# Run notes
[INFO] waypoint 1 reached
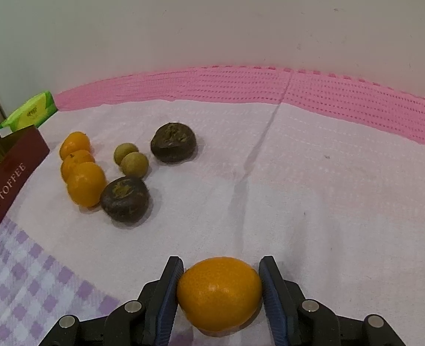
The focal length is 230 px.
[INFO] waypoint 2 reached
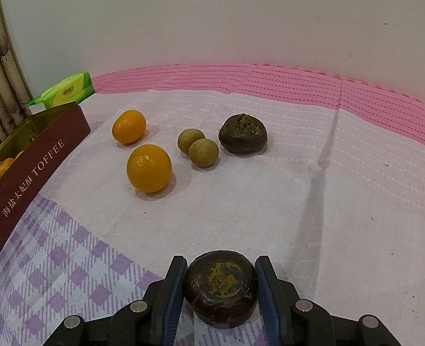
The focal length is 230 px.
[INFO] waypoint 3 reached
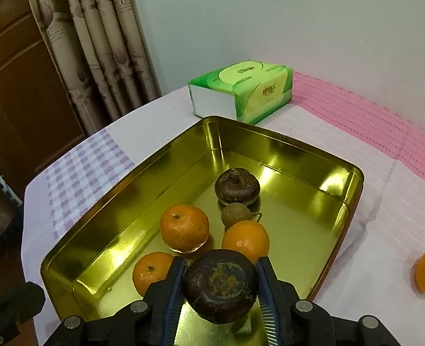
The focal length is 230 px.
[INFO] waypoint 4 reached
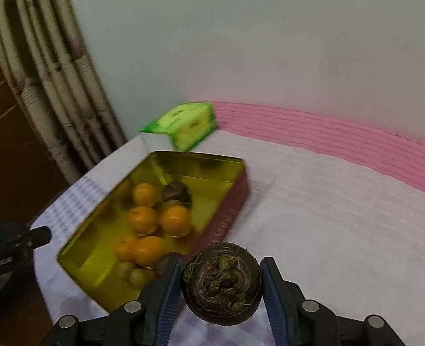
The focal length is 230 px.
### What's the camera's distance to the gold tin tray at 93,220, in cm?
29.0

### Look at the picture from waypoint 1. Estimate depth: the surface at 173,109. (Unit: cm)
28.8

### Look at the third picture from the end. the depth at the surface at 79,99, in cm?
43.2

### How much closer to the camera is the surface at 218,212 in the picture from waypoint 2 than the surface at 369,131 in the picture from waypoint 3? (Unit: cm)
12.3

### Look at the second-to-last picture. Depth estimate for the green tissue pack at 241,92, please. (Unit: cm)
27.1

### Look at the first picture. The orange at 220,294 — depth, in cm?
8.5

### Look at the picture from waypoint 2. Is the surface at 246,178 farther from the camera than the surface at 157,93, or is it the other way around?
surface at 157,93

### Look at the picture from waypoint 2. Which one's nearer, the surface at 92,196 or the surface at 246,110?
surface at 92,196

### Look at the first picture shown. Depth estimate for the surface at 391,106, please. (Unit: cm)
24.1

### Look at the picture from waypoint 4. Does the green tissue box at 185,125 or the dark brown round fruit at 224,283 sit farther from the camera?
green tissue box

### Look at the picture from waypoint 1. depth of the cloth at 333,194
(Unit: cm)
14.9

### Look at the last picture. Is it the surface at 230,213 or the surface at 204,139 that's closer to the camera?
surface at 230,213

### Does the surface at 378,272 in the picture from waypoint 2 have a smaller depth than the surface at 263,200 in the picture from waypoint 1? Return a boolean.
true

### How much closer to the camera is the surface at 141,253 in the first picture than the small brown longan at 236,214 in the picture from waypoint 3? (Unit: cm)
4.6

